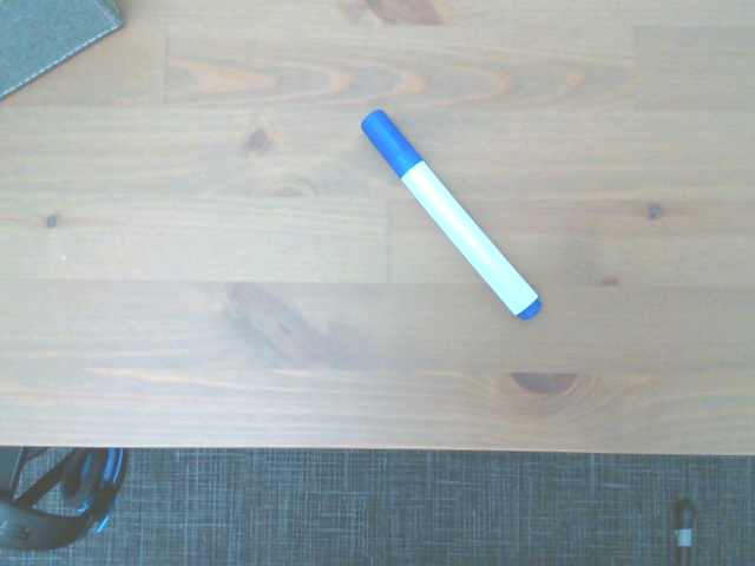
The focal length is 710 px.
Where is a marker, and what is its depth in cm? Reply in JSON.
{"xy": [454, 219], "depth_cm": 35.9}
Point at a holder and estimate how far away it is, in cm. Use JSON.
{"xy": [46, 34], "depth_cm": 35.0}
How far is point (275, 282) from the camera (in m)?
0.373
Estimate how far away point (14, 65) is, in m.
0.357
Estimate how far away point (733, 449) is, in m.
0.365
